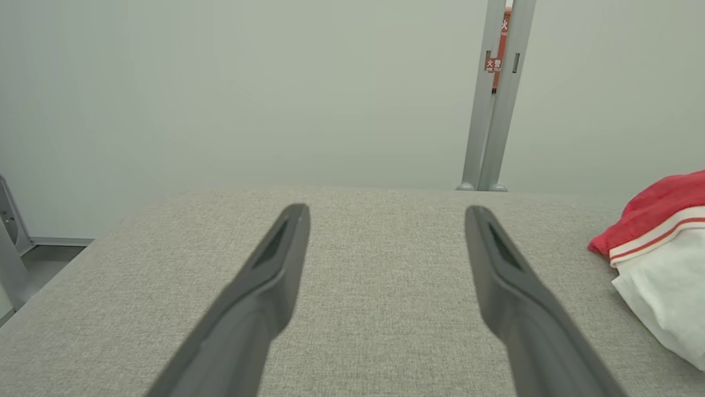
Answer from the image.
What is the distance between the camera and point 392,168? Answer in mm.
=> 787
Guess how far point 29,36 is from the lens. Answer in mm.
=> 695
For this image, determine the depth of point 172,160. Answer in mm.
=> 796
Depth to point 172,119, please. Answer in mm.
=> 757
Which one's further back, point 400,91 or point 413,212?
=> point 400,91
